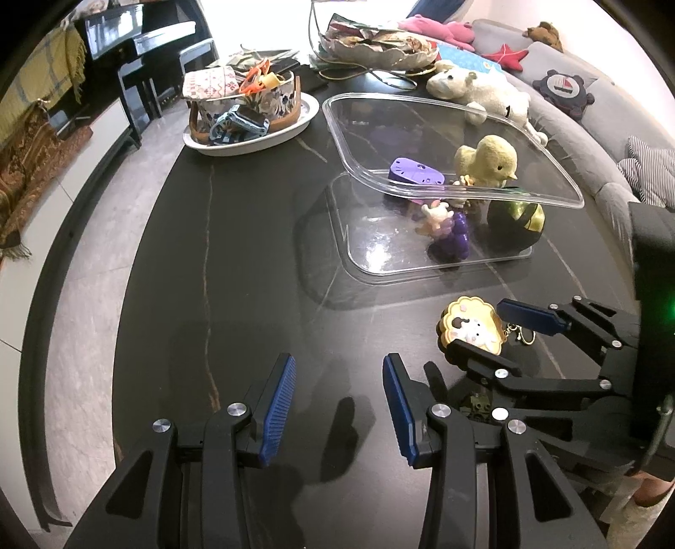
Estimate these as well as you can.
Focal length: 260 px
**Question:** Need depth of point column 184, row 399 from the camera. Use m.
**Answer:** 0.157 m

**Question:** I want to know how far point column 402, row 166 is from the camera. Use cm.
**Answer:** 23.3 cm

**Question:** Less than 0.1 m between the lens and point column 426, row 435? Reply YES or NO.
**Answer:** YES

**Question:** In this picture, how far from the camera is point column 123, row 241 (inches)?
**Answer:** 28.9 in

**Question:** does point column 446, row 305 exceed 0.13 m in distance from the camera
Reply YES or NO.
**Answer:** YES

